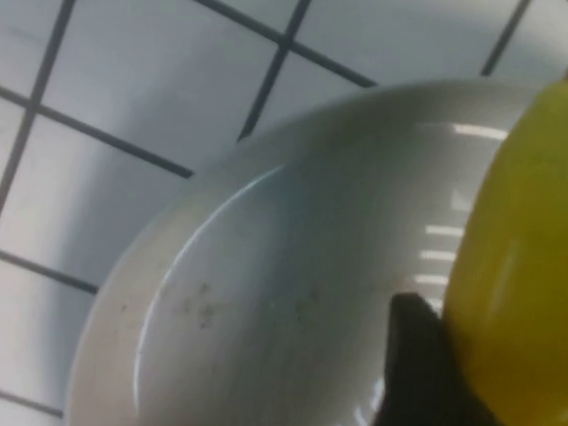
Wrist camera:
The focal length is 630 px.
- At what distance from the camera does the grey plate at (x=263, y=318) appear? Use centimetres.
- 17.5 centimetres
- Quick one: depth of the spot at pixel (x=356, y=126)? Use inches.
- 6.2 inches
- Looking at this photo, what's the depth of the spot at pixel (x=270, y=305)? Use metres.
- 0.174 metres
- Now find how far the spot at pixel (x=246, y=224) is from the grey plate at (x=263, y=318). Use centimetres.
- 2.9 centimetres
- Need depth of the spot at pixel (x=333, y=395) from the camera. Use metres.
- 0.185 metres
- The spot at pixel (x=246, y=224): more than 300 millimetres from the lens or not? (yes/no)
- No
